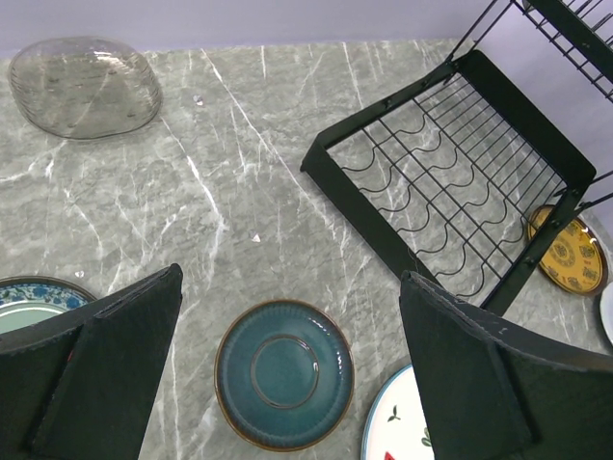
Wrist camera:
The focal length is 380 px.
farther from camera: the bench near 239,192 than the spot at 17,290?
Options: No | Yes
Yes
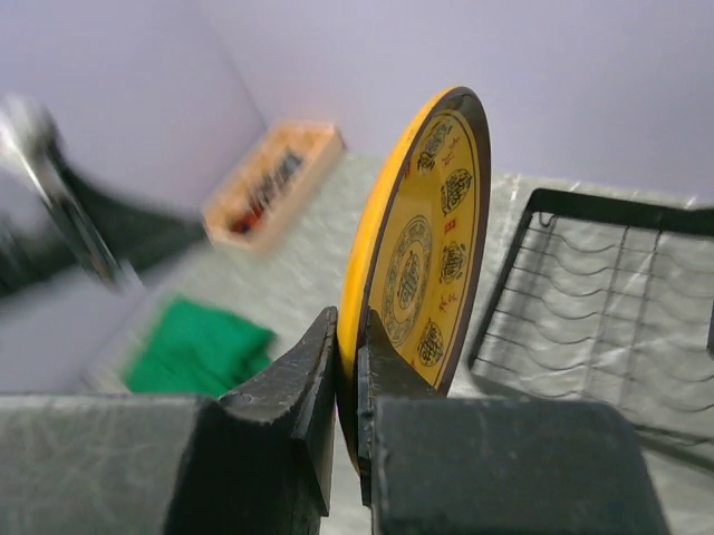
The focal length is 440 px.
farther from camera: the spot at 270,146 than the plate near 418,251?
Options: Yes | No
Yes
